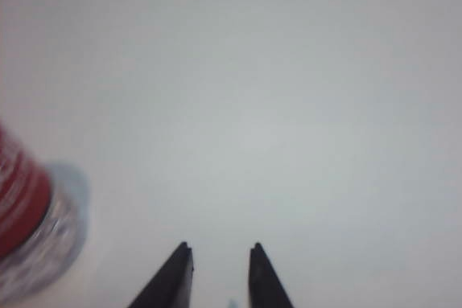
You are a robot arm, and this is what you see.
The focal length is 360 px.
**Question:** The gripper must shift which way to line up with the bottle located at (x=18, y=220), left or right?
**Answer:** left

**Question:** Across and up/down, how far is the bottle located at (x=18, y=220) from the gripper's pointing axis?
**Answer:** 91 millimetres left / 36 millimetres down

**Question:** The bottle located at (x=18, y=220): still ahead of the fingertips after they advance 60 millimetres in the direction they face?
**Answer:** nope

